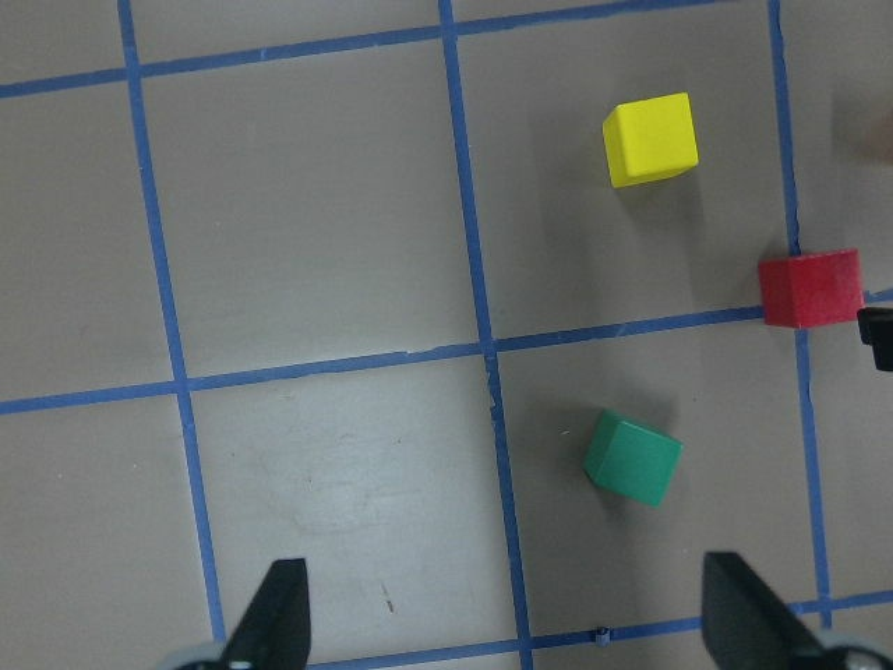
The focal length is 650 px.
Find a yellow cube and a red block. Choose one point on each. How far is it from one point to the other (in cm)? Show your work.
Yellow cube: pixel (649, 133), depth ≈ 44.3 cm
Red block: pixel (811, 289), depth ≈ 44.9 cm
Difference in the image plane ≈ 15.6 cm
Depth difference = 44.9 − 44.3 = 0.6 cm
Total distance = √(difference in the image plane² + depth difference²) = √(15.6² + 0.6²) = 15.6 cm
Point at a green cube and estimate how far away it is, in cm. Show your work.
Location: (631, 459)
Edge pixels: (592, 443), (671, 475)
Apparent span = √((671 − 592)² + (475 − 443)²) = 85 px
Physical span ≈ 5.9 cm
Distance from the camera = focal length × physical span / apparent span = 650 × 5.9 / 85 = 45.1 cm
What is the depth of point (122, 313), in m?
0.499
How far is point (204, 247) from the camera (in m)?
0.496
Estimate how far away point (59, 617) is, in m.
0.516
